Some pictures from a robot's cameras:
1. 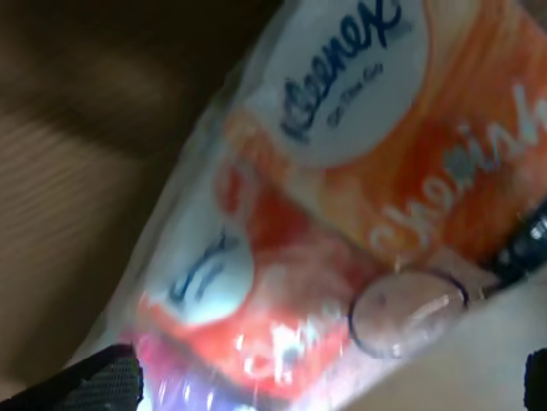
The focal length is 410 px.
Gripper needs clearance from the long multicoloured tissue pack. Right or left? Left
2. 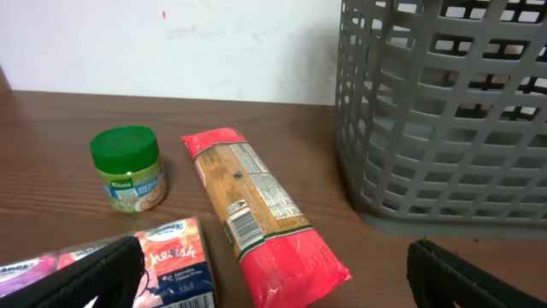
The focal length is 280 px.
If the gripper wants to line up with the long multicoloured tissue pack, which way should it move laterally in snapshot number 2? Left
